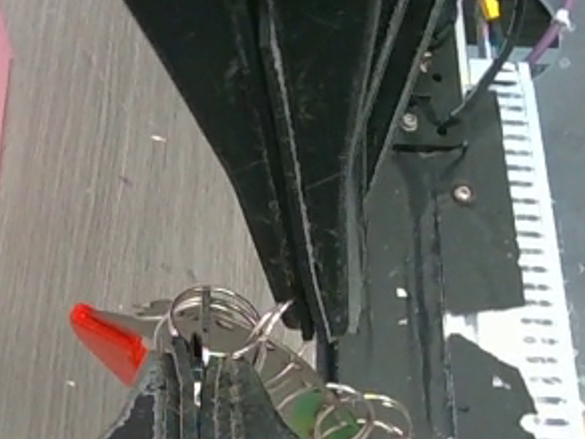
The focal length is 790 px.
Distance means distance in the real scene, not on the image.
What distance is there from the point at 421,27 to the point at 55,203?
1.071 feet

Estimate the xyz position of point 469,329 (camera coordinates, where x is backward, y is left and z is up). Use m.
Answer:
(-0.432, -0.095, -0.060)

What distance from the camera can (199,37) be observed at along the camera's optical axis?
121 mm

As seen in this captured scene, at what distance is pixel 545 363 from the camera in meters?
0.43

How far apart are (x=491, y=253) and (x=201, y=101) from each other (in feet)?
1.15

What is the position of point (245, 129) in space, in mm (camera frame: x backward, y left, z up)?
(-132, 8, 15)

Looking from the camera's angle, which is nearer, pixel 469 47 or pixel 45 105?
pixel 45 105

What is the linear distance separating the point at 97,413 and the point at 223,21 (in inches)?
12.43

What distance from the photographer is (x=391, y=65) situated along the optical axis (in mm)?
168

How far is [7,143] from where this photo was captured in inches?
18.32

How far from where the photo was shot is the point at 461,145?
1.594ft

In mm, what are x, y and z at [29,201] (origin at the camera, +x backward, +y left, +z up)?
(-448, 153, 11)

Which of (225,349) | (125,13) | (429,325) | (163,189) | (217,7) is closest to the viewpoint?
(217,7)

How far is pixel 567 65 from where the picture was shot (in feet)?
1.73

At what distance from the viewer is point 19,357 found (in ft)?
1.32

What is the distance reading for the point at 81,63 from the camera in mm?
499

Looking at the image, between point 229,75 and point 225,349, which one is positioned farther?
point 225,349

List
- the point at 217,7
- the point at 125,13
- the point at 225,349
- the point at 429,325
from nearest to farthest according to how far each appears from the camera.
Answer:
1. the point at 217,7
2. the point at 225,349
3. the point at 429,325
4. the point at 125,13

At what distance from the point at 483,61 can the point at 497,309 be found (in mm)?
173

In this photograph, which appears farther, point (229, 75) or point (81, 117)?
point (81, 117)

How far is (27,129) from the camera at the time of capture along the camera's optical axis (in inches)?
18.56

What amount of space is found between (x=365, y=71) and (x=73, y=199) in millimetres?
356

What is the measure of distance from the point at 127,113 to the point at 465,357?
9.67 inches
